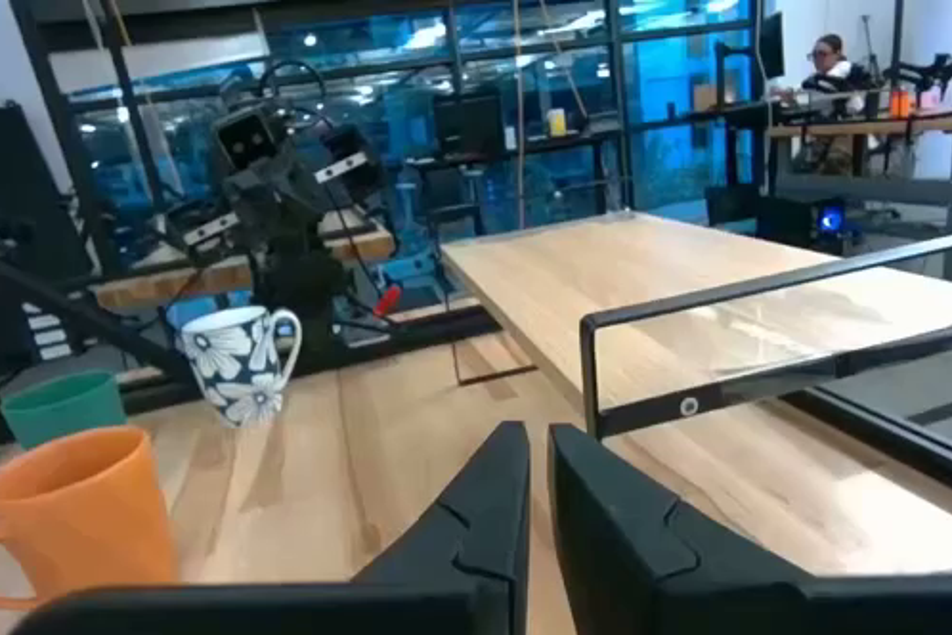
Relative to the gripper's fingertips, the orange mug at (71, 498) is positioned 0.239 m left, 0.142 m down and 0.187 m forward.
